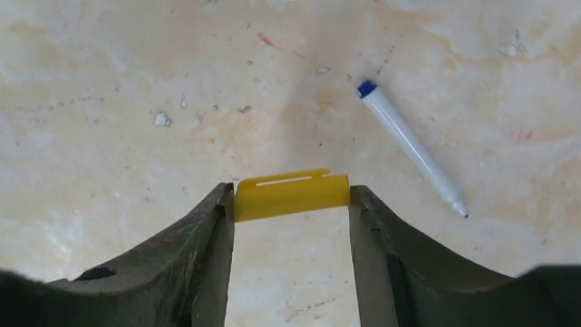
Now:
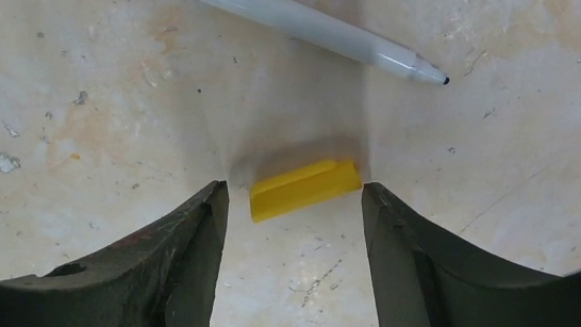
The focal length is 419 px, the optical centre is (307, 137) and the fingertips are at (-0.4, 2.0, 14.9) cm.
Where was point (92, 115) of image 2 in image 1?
[243, 122]
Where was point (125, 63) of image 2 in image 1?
[288, 105]
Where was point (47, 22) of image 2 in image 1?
[260, 59]
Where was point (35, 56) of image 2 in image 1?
[237, 72]
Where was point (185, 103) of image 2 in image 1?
[307, 147]
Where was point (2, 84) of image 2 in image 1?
[202, 75]
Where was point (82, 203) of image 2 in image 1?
[190, 171]
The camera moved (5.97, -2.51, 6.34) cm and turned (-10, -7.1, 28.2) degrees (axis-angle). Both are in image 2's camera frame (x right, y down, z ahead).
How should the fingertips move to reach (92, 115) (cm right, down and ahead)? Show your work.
In image 1: (243, 122)
Lens distortion: small
With the camera's turn undone = (243, 122) rotated by (10, 7.1, -28.2) degrees = (276, 71)
Shift in x = 276 − 92 = 184 px
Pixels from centre = 276 − 307 = -31 px
Depth = (focal length × move right − pixels from centre × move ahead) ÷ shift = (419 × 5.97 − (-31) × 6.34) ÷ 184 = (2501.43 − (-196.54)) ÷ 184 = 2697.97 ÷ 184 = 14.7 cm
Right of the camera = (x − centre x) × depth ÷ focal length = (92 − 307) × 14.7 ÷ 419 = -7.5 cm
Down from the camera = (y − centre y) × depth ÷ focal length = (115 − 137) × 14.7 ÷ 419 = -0.8 cm
From the fingertips = (right, down, depth) − fingertips = (-7.5, -0.8, 14.7) − (-0.4, 2.0, 14.9) = (-7.1, -2.8, -0.2) cm
Between the fingers? no
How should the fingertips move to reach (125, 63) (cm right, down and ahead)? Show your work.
In image 1: (288, 105)
Lens distortion: small
With the camera's turn undone = (288, 105) rotated by (10, 7.1, -28.2) degrees = (307, 33)
Shift in x = 307 − 125 = 182 px
Pixels from centre = 307 − 307 = 0 px
Depth = (focal length × move right − pixels from centre × move ahead) ÷ shift = (419 × 5.97 − 0 × 6.34) ÷ 182 = (2501.43 − 0) ÷ 182 = 2501.43 ÷ 182 = 13.7 cm
Right of the camera = (x − centre x) × depth ÷ focal length = (125 − 307) × 13.7 ÷ 419 = -6.0 cm
Down from the camera = (y − centre y) × depth ÷ focal length = (63 − 137) × 13.7 ÷ 419 = -2.4 cm
From the fingertips = (right, down, depth) − fingertips = (-6.0, -2.4, 13.7) − (-0.4, 2.0, 14.9) = (-5.6, -4.4, -1.2) cm
Between the fingers? no
